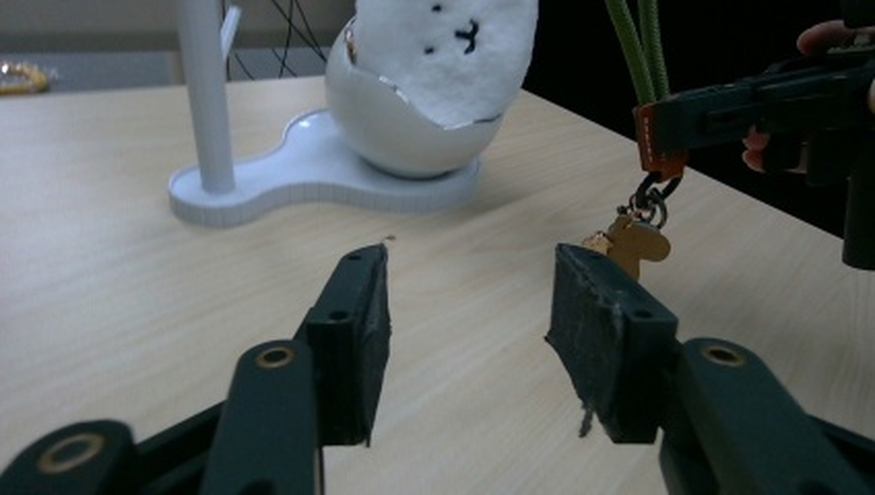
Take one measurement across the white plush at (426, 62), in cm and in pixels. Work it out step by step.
True size ~ 12.2 cm
Edge pixels: (355, 62), (529, 62)
Size in the image = 529 - 355 = 174 px
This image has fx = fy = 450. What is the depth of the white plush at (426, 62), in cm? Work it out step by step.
Distance from the camera = focal length * true size / size in the image = 450 * 12.2 / 174 = 31.6 cm
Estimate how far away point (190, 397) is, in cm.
18.4
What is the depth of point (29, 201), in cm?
26.1
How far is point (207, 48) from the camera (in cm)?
23.2
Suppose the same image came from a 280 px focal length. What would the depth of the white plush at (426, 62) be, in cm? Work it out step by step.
Distance from the camera = focal length * true size / size in the image = 280 * 12.2 / 174 = 19.6 cm
